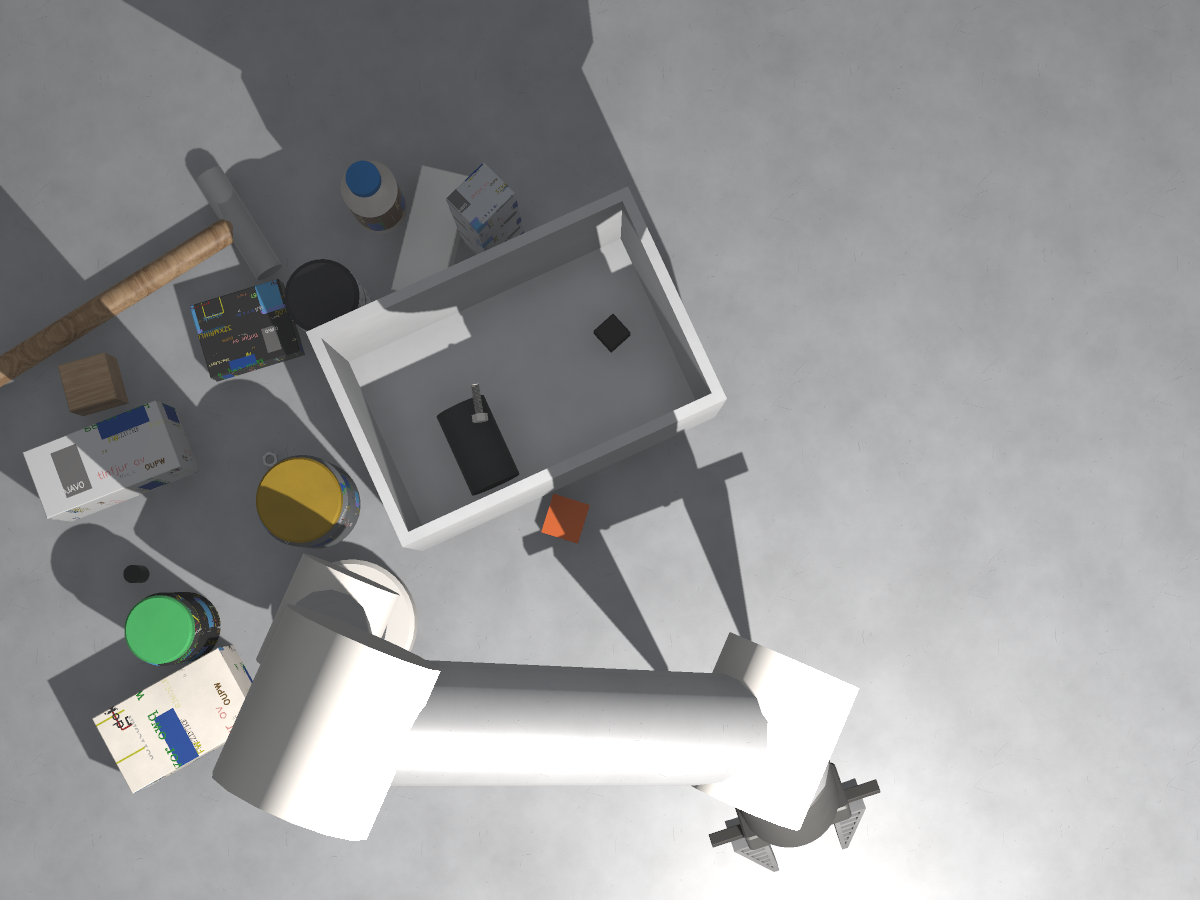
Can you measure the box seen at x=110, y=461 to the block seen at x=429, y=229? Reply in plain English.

I'd say 36 centimetres.

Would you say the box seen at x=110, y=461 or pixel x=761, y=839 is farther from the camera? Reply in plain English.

The box seen at x=110, y=461 is the more distant one.

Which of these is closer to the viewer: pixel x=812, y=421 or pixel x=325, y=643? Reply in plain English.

The nearer one is pixel x=325, y=643.

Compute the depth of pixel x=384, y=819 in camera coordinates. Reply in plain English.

I'd say 166 centimetres.

